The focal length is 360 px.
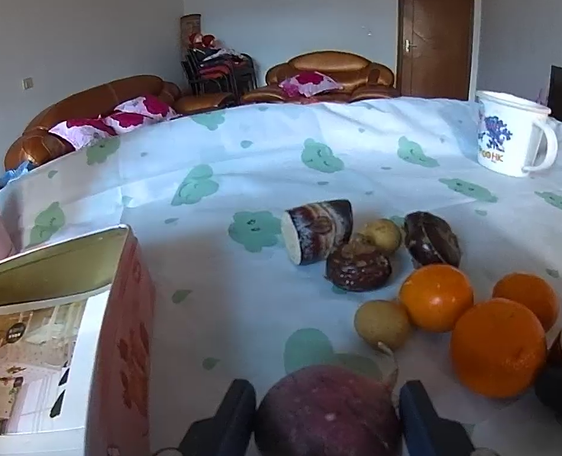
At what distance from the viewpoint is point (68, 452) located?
12.3 centimetres

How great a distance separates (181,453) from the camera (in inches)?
2.79

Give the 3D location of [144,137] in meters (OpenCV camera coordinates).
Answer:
(-0.164, -0.113, 0.405)

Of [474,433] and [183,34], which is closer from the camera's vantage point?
[474,433]

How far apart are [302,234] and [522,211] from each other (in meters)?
0.226

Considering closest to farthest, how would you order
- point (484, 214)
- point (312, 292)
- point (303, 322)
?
point (303, 322)
point (312, 292)
point (484, 214)

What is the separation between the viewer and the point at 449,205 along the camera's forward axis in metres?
0.302

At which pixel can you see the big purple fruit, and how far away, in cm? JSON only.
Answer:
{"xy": [329, 435], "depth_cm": 8.5}

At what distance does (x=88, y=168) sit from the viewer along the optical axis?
14.80 inches

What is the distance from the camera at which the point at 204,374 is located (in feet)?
0.535

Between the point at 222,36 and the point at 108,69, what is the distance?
164.3cm

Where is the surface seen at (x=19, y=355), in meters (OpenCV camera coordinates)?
(-0.175, 0.071, 0.181)

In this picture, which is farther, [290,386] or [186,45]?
[186,45]

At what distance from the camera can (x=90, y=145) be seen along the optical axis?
1.305ft

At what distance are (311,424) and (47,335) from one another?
0.197 metres

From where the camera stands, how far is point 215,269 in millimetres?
242

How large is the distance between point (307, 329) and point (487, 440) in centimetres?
10.6

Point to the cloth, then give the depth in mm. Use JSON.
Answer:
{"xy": [396, 178], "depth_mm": 364}

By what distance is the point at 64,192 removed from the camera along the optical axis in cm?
36.1
